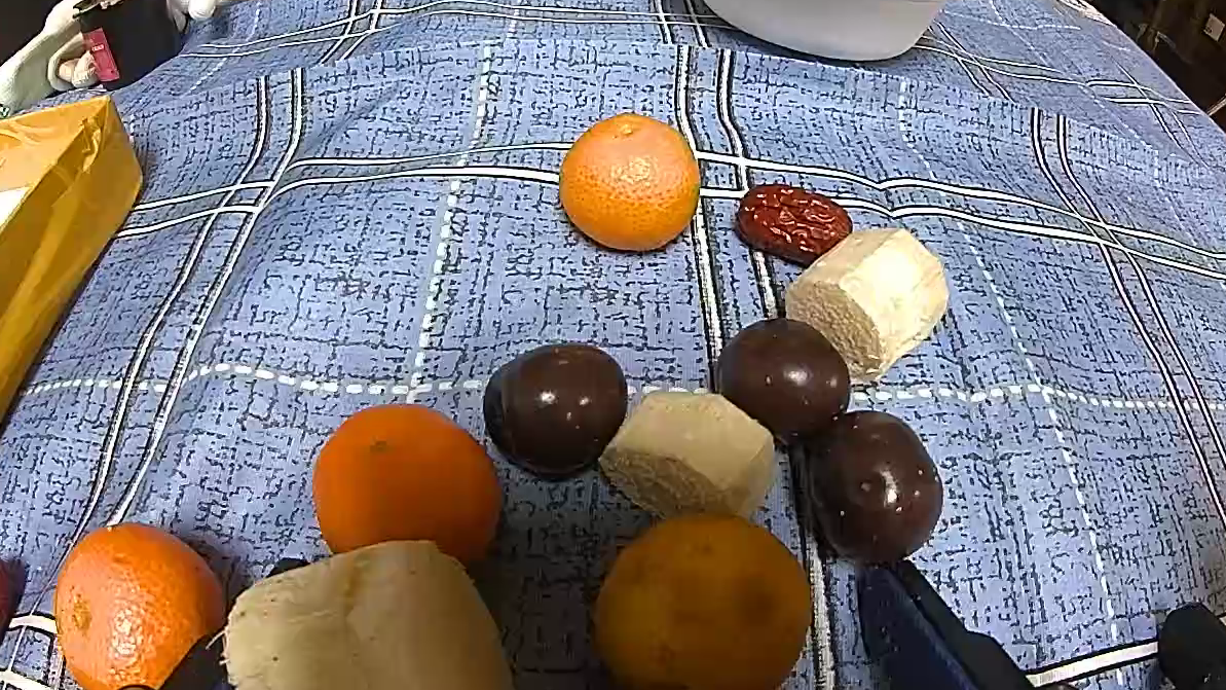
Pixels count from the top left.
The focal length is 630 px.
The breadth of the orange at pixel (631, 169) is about 3.4 cm.
